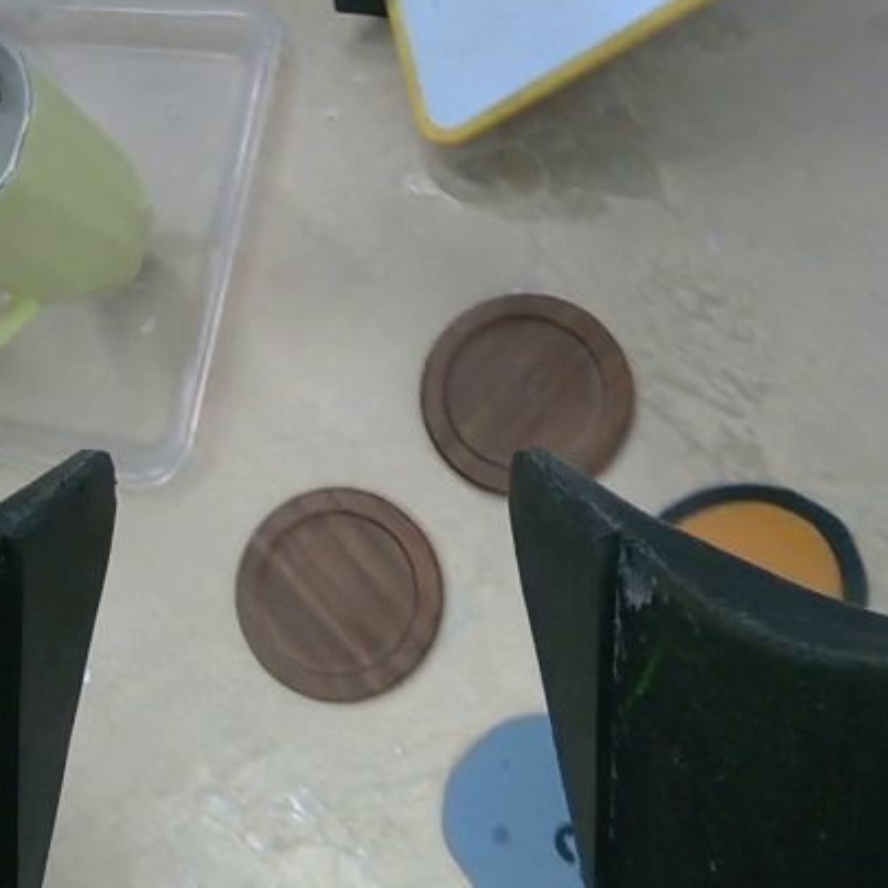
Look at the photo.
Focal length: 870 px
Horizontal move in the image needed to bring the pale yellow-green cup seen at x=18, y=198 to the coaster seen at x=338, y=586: right.
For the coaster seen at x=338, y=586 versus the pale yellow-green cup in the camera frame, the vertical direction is down.
